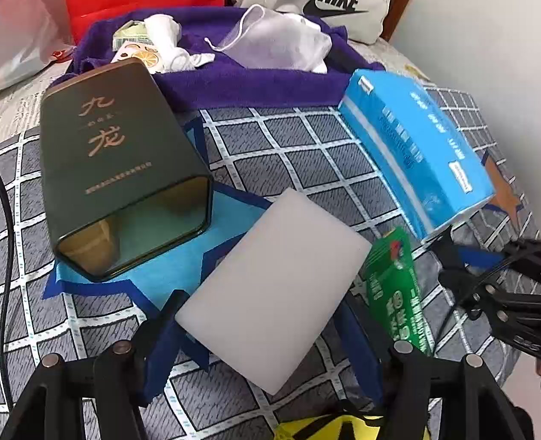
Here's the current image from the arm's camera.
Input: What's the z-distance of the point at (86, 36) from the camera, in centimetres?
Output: 19.3
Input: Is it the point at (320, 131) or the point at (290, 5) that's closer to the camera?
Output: point at (320, 131)
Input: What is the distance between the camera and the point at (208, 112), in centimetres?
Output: 20.4
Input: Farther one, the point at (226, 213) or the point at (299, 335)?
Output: point at (226, 213)
